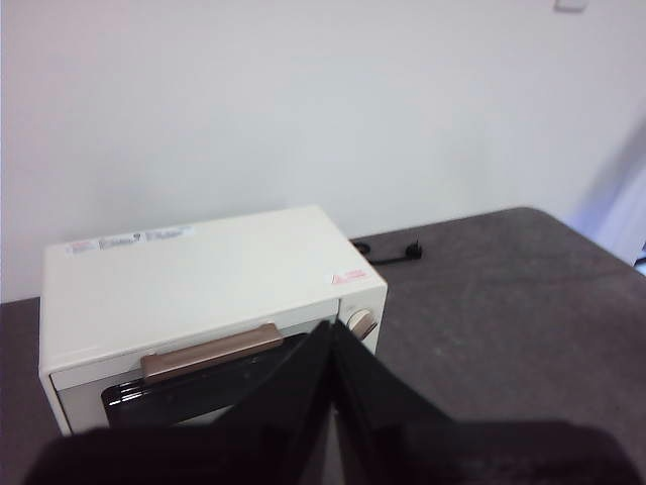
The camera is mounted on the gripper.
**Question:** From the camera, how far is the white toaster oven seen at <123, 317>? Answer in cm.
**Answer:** 45.9

